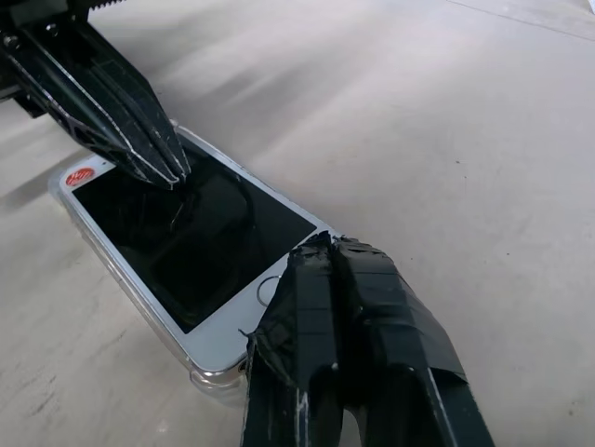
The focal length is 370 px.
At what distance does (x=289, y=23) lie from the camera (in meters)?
0.24

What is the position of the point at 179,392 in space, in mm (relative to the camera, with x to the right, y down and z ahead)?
(-31, 46, 99)

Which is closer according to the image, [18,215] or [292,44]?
[18,215]

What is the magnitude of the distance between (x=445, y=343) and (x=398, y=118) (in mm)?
129

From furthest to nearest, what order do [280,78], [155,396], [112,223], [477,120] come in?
[280,78] > [477,120] > [112,223] > [155,396]

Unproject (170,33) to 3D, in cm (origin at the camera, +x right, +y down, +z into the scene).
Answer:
(-8.1, -12.7, 24.2)

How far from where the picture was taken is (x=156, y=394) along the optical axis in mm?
100

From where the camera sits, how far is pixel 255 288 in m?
0.11

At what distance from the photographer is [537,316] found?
0.344 ft

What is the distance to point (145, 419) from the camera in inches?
3.80

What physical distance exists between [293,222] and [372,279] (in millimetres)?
58

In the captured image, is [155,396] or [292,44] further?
[292,44]

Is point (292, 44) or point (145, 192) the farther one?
point (292, 44)

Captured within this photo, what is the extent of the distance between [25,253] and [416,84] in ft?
0.62

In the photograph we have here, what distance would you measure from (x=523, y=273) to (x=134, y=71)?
148mm

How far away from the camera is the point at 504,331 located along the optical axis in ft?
0.34

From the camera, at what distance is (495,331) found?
10.3cm

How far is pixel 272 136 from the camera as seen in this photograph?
170 mm

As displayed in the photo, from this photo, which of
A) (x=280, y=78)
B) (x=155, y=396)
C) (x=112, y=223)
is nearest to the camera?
(x=155, y=396)

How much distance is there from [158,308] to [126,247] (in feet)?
0.09

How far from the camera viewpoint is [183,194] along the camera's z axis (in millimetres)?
134

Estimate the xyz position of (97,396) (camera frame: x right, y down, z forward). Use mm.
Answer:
(-55, 49, 102)

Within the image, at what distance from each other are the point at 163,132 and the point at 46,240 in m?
0.06
